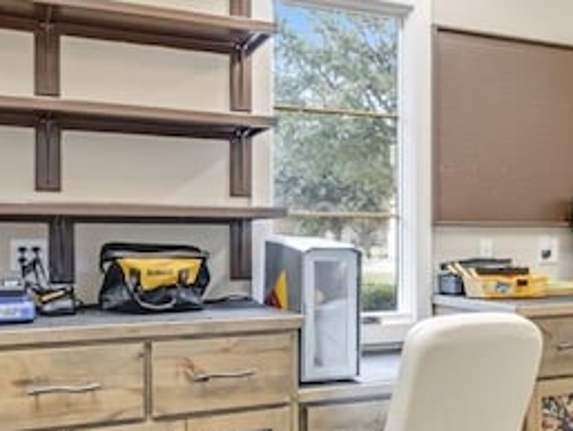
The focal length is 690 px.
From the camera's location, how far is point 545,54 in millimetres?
3245

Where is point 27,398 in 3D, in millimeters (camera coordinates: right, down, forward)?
(-681, 490, 1857)

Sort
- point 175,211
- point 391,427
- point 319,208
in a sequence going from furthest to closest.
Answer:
point 319,208, point 175,211, point 391,427

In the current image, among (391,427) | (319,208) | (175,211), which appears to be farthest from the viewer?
(319,208)

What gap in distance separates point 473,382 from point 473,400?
0.19ft

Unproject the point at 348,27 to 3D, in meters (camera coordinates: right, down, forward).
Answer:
(0.28, -0.80, 3.00)

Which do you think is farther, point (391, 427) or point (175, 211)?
point (175, 211)

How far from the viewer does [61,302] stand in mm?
2152

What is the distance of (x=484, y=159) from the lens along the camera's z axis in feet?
10.2

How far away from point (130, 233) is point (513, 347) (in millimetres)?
1402

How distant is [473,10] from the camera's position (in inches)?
124

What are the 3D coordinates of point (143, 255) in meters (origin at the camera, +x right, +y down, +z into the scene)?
(-0.46, 0.14, 2.29)

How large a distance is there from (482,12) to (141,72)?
5.19 ft

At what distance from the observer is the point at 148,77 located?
2.61 meters

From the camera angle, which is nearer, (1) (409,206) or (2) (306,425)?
(2) (306,425)

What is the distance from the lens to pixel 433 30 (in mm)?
3029

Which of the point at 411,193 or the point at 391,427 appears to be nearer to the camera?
the point at 391,427

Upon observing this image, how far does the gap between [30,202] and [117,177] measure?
34 cm

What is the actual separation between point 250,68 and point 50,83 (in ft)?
2.38

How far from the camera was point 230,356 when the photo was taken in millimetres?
2049

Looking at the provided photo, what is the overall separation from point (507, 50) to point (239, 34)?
4.33ft

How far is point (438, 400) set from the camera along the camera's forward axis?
1895mm

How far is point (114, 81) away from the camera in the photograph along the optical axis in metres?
2.57
